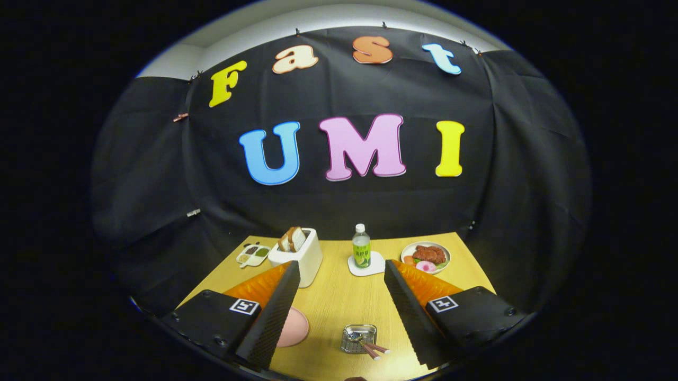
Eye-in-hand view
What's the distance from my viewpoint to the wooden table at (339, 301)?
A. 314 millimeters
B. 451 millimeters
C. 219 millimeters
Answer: B
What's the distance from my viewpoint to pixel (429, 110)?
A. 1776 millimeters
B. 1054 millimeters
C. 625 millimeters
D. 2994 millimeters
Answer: C
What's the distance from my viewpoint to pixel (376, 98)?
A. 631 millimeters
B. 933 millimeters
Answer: A
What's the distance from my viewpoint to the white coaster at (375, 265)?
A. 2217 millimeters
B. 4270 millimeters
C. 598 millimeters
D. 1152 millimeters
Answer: C
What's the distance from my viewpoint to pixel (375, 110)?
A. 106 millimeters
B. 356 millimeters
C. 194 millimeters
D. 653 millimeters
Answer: D
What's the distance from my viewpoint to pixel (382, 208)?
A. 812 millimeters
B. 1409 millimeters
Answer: A
